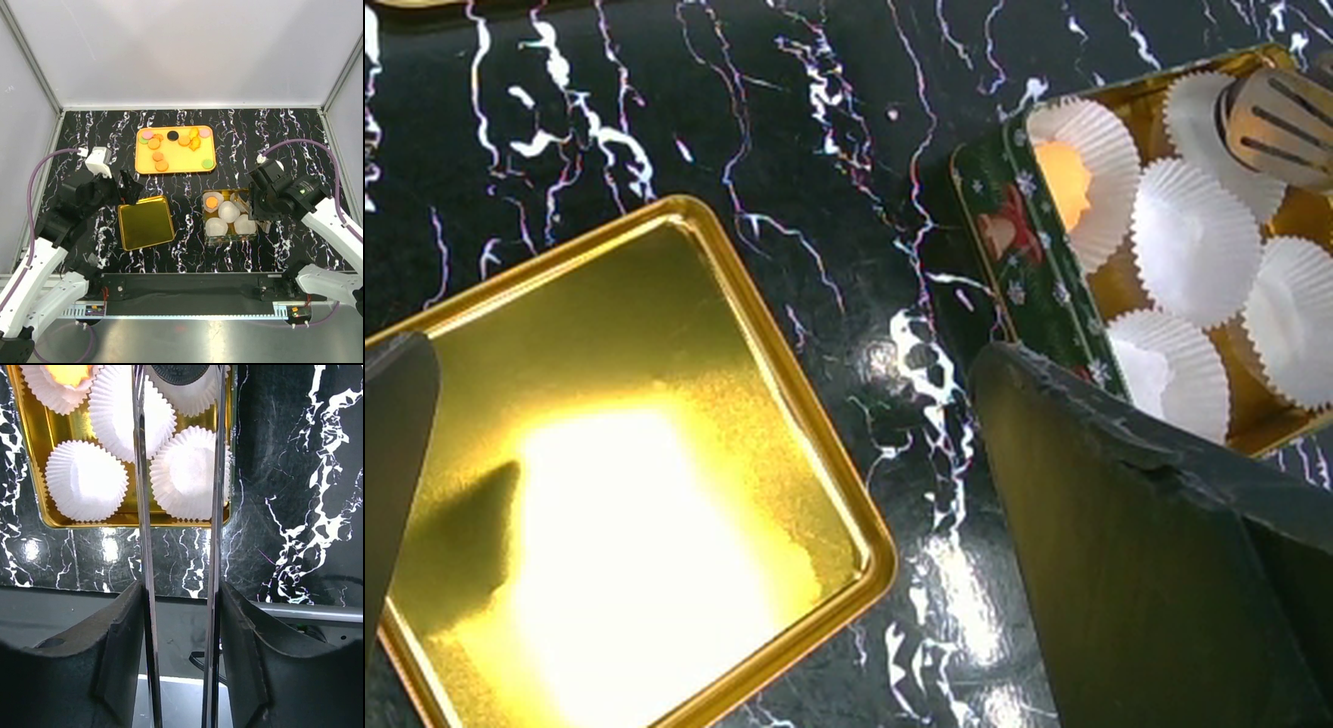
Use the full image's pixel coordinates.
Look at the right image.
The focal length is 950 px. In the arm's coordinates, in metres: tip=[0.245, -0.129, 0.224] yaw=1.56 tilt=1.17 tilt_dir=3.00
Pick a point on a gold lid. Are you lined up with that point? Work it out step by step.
Gold lid: at (621, 503)
Spot straight below the gripper: (525, 450)
Offset right in the picture ≈ 0.036 m
Offset up in the picture ≈ -0.018 m
Picture right, in the arm's axes = (cos(yaw), sin(yaw)) = (cos(1.56), sin(1.56)) = (0.011, 1.000)
Picture up, in the arm's axes = (-sin(yaw), cos(yaw)) = (-1.000, 0.011)
Move = offset right × picture right + offset up × picture up = 0.036 × (0.011, 1.000) + (-0.018) × (-1.000, 0.011) = (0.018, 0.036) m
New position = tip + move = (0.245, -0.129) + (0.018, 0.036) = (0.263, -0.093) m
Length of the move = √(0.018² + 0.036²) = 0.040 m
Lined up (within 0.02 m)? 0.040 ≥ 0.02, so no
